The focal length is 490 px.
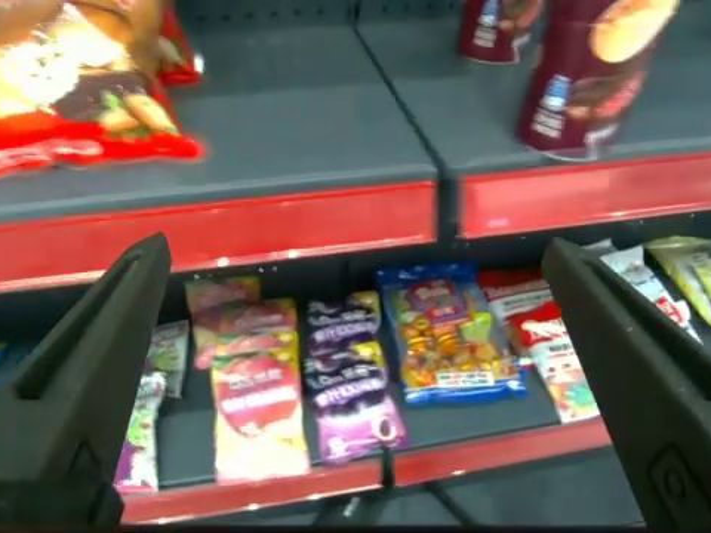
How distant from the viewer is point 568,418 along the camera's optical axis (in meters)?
0.657

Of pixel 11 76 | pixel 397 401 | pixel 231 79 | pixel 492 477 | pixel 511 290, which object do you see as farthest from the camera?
pixel 492 477

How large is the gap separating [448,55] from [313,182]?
239 millimetres

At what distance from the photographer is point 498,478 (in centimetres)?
100.3

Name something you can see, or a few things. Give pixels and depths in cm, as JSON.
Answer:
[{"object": "maroon can", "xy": [585, 74], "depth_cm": 29.3}]

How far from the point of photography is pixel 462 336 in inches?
27.60

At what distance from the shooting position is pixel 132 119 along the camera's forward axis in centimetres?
30.8

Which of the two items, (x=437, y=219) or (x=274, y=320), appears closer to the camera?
(x=437, y=219)

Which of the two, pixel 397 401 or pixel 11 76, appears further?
pixel 397 401

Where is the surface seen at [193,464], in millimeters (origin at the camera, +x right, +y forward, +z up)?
(-200, 586, -245)

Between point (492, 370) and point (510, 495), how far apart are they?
46.4 cm

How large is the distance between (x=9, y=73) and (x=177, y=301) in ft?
1.573

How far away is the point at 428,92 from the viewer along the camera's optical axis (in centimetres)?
40.6

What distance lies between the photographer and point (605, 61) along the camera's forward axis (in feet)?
0.940

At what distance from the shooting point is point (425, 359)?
2.200 feet

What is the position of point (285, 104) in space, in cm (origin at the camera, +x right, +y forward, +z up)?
(-5.6, 38.7, 12.9)

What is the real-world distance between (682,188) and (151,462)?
58.9 centimetres

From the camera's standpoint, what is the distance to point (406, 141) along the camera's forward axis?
34.6cm
